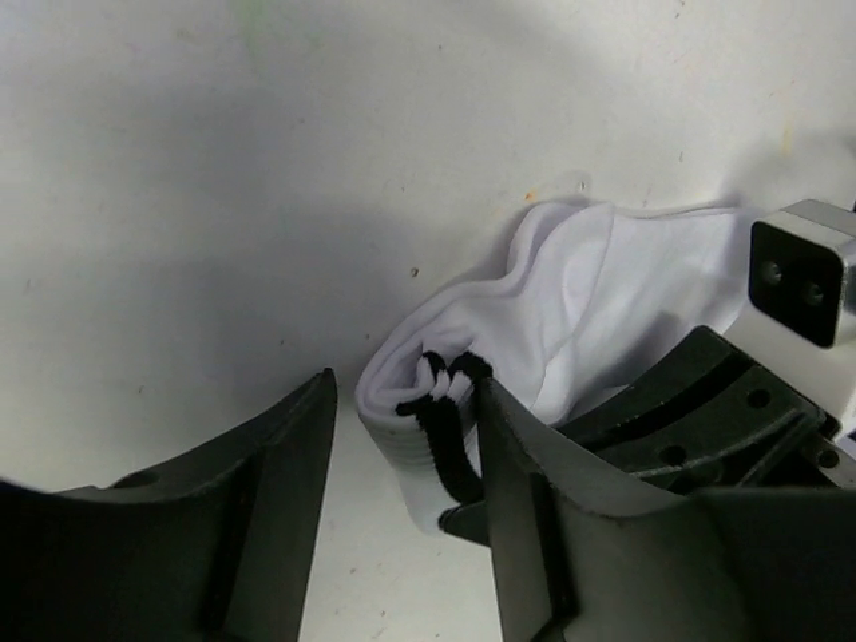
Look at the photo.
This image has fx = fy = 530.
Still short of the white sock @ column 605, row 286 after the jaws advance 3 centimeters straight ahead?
Yep.
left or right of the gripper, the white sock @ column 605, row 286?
Relative to the end effector, the white sock @ column 605, row 286 falls on the right.
